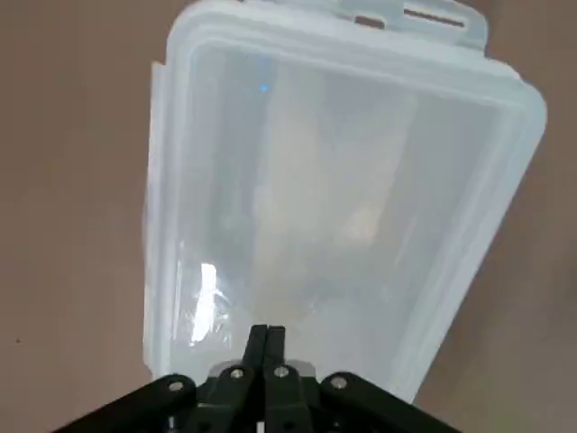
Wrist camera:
Which is farther from the spot the photo was taken from, point (273, 211) or point (380, 415)? Answer in a sentence.
=> As for point (273, 211) and point (380, 415), the farther away is point (273, 211).
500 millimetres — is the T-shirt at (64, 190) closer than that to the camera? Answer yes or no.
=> No T-shirt in view, so I can't say.
Give the depth of the lid at (343, 199) relative to the camera. Answer in a sentence.
=> The z-distance from the camera to the lid at (343, 199) is 263 millimetres.
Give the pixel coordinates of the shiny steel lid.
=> This image doesn't seem to have a shiny steel lid in it.
Is point (136, 201) in excess of 420 millimetres from the lens? Answer yes or no.
=> no
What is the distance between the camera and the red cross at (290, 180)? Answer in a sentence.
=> No red cross in view, so I can't say.
